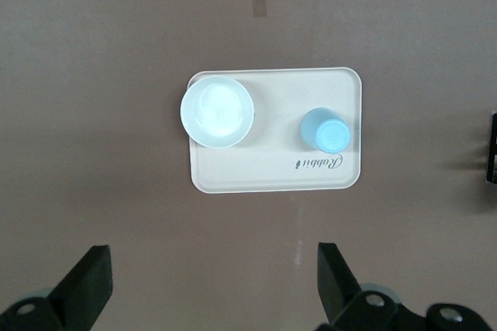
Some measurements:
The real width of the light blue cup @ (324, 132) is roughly 2.5 in.
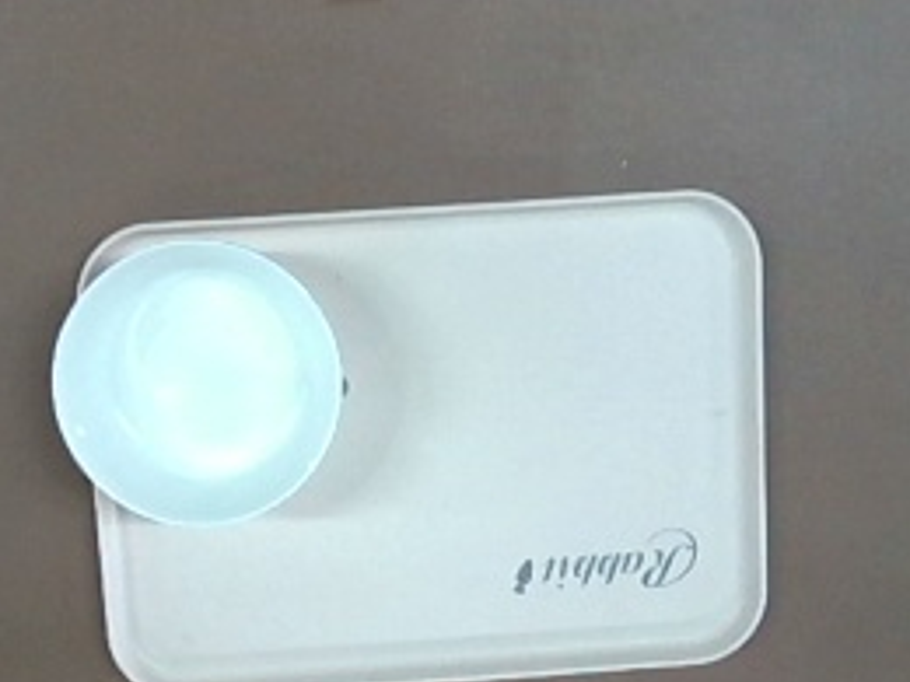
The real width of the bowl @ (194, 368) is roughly 4.7 in.
